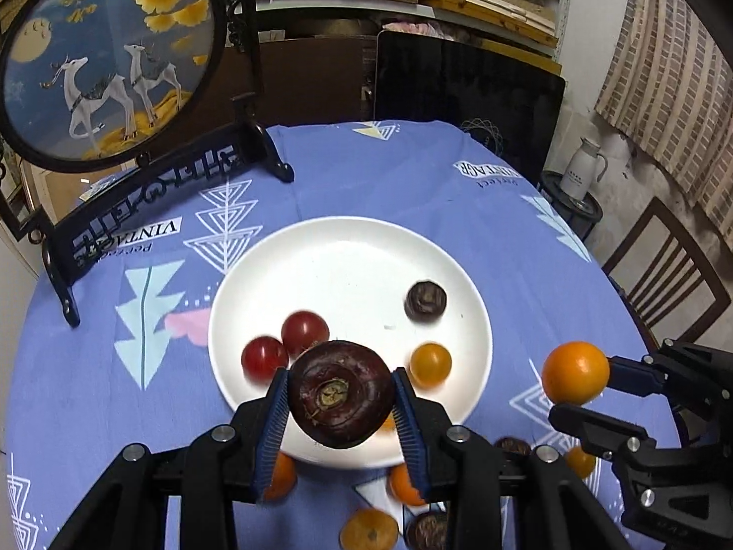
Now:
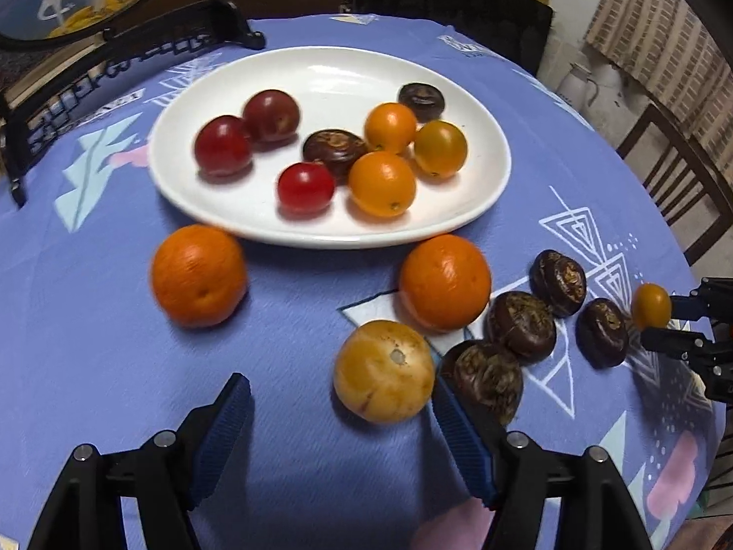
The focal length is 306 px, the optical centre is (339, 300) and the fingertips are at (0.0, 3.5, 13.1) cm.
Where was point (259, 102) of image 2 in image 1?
[296, 327]
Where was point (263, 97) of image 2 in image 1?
[299, 321]
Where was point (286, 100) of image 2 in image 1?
[318, 325]
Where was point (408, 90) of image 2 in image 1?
[417, 289]
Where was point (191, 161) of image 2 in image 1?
[242, 370]
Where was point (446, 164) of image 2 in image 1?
[433, 380]
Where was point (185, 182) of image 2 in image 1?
[240, 388]
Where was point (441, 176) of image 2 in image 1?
[430, 387]
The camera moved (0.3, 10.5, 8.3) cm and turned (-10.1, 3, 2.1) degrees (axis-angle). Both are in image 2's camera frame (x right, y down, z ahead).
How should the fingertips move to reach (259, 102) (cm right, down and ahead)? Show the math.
In image 1: (296, 327)
Lens distortion: too large to triangulate
Depth ≈ 15.8 cm
Right of the camera ≈ -5.0 cm
Down from the camera ≈ -12.5 cm
From the fingertips = (right, down, depth) - fingertips = (-5.0, -12.5, 15.8) - (0.0, 3.5, 13.1) = (-5.0, -16.0, 2.7) cm
Between the fingers? no
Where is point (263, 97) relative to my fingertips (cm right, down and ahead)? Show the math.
In image 1: (299, 321)
Lens distortion: too large to triangulate
Depth ≈ 15.9 cm
Right of the camera ≈ -4.8 cm
Down from the camera ≈ -12.9 cm
From the fingertips = (right, down, depth) - fingertips = (-4.8, -12.9, 15.9) - (0.0, 3.5, 13.1) = (-4.8, -16.4, 2.8) cm
Between the fingers? no
